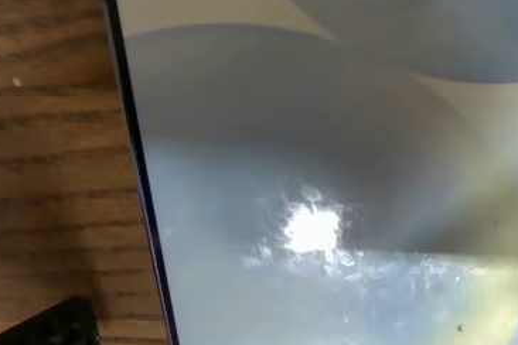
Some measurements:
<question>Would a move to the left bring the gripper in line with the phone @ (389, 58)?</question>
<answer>nope</answer>
